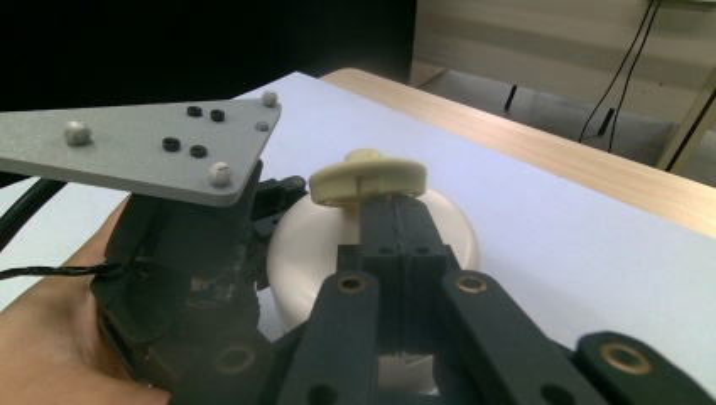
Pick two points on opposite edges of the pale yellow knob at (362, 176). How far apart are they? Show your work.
Real size ≈ 3.1 cm
Opposite edges: (309, 186), (422, 166)
Size in the image = √((422 − 309)² + (186 − 166)²) = 115 px
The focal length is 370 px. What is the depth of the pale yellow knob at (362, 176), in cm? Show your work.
Depth = focal length × real size ÷ size in the image = 370 × 3.1 ÷ 115 = 10.0 cm
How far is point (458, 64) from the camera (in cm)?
150.2
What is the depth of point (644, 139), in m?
1.39
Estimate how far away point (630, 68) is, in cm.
113.2
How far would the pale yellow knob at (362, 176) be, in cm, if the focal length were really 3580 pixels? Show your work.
Depth = focal length × real size ÷ size in the image = 3580 × 3.1 ÷ 115 = 96.5 cm
